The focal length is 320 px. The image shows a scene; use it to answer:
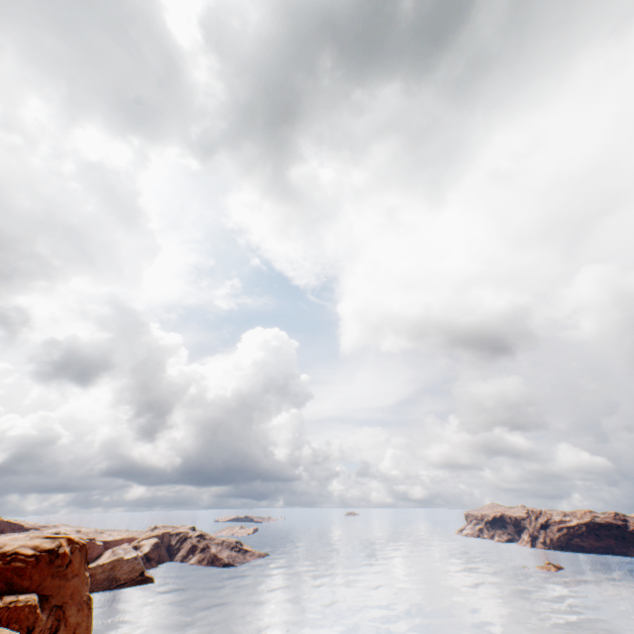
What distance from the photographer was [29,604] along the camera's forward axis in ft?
102

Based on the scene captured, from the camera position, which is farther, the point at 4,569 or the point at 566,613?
the point at 566,613

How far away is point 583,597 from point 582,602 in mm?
5009

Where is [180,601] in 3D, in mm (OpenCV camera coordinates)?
(-33892, 70864, 78875)

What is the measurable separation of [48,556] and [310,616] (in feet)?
191

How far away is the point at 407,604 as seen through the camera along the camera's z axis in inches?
2975

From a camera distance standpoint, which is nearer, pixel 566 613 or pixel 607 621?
pixel 607 621

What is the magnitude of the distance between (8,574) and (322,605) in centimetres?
6842

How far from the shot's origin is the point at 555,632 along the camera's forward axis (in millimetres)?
60531

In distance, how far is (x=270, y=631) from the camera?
61.9 meters

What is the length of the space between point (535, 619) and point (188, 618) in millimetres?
73630

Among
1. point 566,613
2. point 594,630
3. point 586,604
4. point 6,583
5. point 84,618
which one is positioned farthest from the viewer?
point 586,604

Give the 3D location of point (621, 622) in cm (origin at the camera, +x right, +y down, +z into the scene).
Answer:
(6222, 6242, 6475)

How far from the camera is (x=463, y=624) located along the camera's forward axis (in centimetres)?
6438

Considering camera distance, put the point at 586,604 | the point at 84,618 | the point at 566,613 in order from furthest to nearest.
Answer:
the point at 586,604, the point at 566,613, the point at 84,618

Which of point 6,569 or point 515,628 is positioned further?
point 515,628

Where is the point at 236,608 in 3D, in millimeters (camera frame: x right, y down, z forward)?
(-18847, 68103, 74000)

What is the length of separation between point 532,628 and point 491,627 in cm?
765

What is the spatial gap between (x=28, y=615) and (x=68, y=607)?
7.95m

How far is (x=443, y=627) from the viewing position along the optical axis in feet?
207

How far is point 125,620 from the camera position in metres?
67.8

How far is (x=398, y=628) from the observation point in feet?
206

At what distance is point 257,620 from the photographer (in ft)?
221
